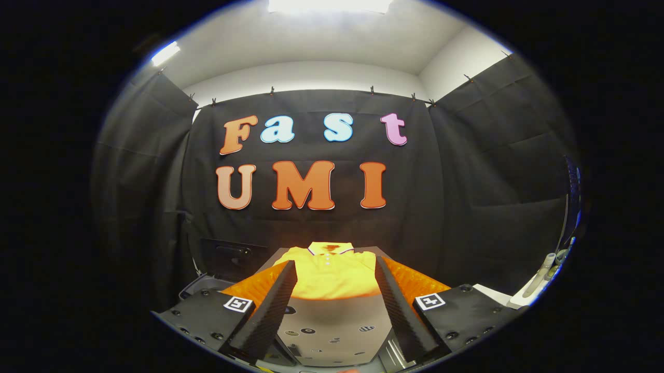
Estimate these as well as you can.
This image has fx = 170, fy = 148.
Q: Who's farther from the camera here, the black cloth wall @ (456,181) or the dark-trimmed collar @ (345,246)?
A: The black cloth wall is the farther one.
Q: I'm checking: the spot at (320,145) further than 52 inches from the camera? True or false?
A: false
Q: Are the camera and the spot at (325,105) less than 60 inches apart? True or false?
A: true
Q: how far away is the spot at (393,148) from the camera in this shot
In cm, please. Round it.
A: Depth: 108 centimeters.
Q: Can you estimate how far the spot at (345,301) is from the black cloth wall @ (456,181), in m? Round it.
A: Roughly 1.12 meters.
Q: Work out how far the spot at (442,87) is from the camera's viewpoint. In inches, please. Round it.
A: It's roughly 51 inches from the lens.
